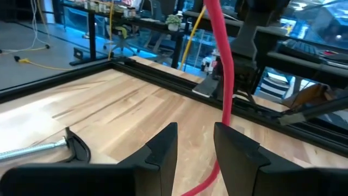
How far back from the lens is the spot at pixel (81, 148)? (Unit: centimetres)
Around 25.5 centimetres

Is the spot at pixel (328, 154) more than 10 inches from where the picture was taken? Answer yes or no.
Yes

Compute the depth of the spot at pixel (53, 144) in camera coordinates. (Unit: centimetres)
Around 25.2 centimetres

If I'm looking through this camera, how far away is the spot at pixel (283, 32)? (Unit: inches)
Around 27.7 inches

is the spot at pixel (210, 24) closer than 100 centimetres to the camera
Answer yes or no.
Yes

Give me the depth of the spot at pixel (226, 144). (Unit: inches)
Around 3.1 inches

